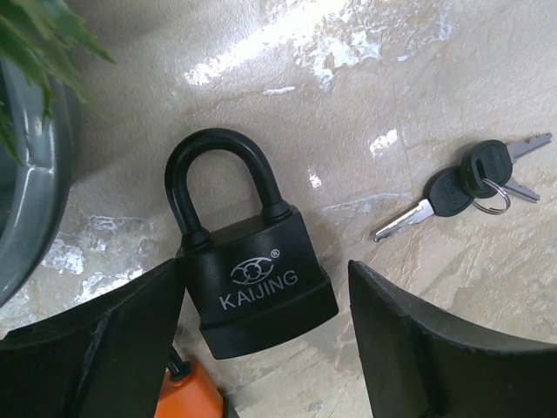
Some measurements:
Would a rule saying the gripper must be to the right of the key near <446, 199>, in the camera's view, be satisfied?
No
If you packed items into a bag while scanning the picture left to right, would the black padlock go in after the key near <446, 199>?
No
